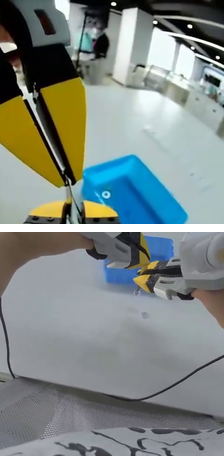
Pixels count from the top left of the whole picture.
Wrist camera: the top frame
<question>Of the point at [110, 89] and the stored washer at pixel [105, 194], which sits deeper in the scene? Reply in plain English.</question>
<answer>The point at [110, 89] is deeper.</answer>
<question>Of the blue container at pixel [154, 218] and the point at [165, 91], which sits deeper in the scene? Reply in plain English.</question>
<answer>The point at [165, 91] is deeper.</answer>
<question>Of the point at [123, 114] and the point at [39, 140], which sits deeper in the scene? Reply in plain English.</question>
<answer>The point at [123, 114] is deeper.</answer>
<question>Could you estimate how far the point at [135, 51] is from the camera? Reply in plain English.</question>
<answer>335.9 centimetres from the camera.</answer>
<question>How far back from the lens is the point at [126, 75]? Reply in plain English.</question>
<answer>The camera is 344.1 centimetres from the point at [126, 75].</answer>
